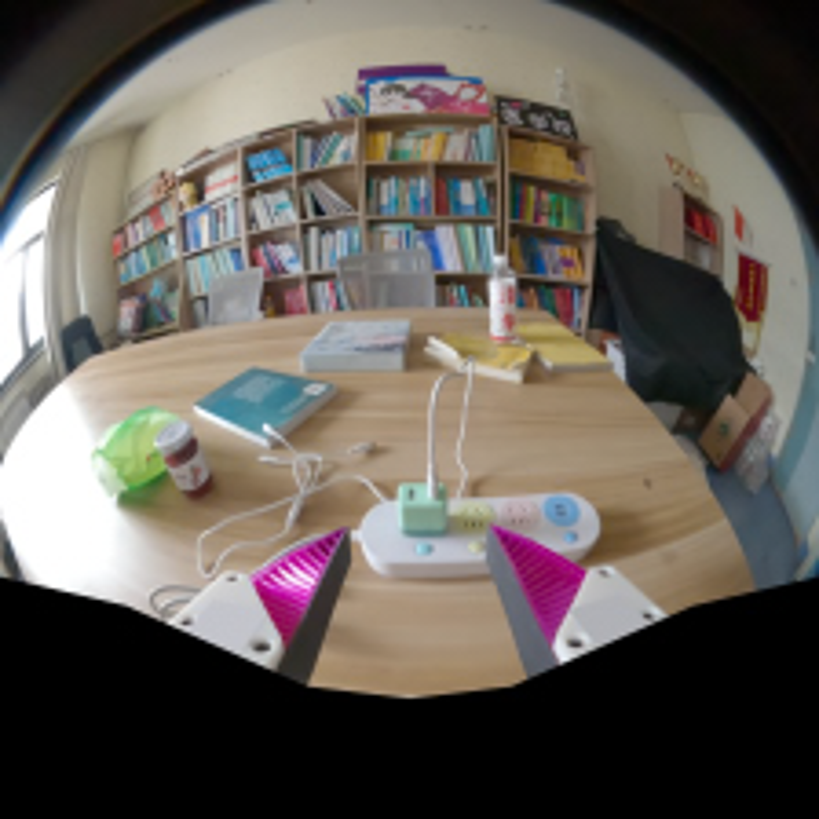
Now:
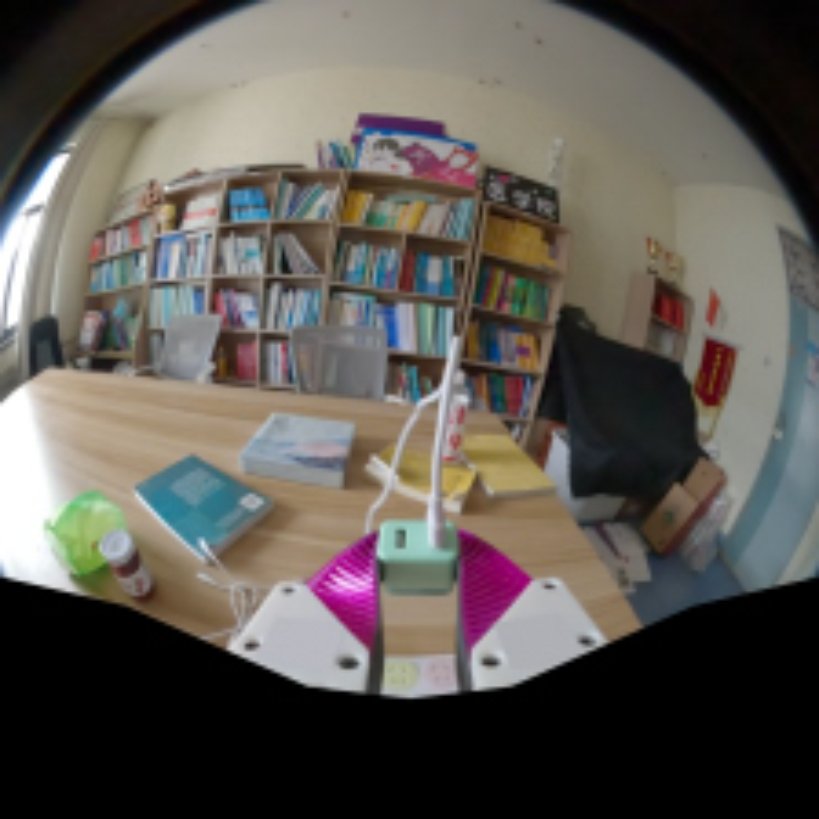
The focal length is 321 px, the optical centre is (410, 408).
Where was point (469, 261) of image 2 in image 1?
[500, 181]
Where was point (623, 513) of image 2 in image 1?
[681, 424]
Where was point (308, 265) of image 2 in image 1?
[341, 204]
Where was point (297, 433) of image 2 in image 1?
[355, 331]
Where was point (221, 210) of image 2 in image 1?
[242, 175]
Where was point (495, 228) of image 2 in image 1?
[518, 149]
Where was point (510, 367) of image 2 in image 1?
[556, 279]
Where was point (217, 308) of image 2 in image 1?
[257, 262]
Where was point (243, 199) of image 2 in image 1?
[262, 161]
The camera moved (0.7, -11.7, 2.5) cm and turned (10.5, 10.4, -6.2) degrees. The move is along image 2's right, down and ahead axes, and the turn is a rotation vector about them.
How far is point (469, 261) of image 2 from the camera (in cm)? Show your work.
Match in image 1: (500, 181)
Lens distortion: too large to triangulate
Estimated depth ≈ 174.3 cm
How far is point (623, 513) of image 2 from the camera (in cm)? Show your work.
Match in image 1: (681, 424)
Lens distortion: too large to triangulate
Estimated depth ≈ 173.5 cm
